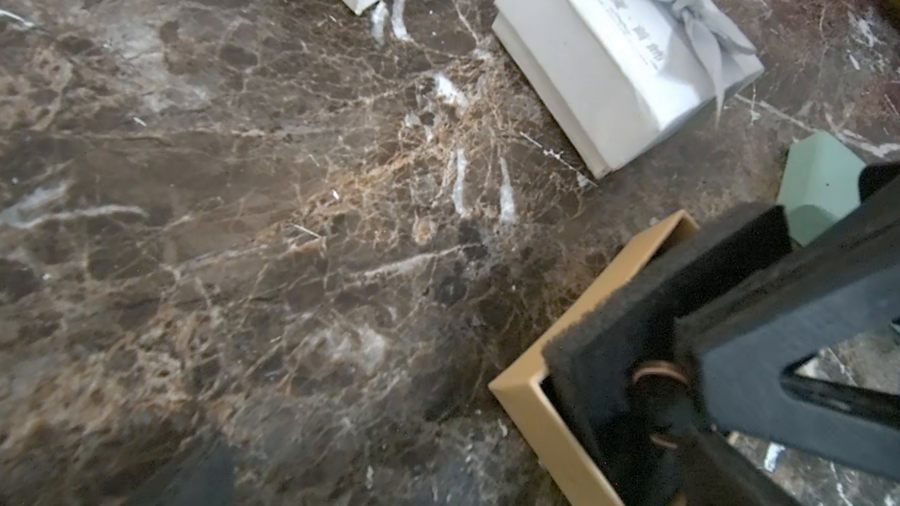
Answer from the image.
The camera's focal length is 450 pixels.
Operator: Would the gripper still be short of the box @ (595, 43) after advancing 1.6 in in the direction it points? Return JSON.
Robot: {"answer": true}
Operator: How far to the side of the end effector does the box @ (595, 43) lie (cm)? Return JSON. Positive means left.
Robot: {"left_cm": -4.5}
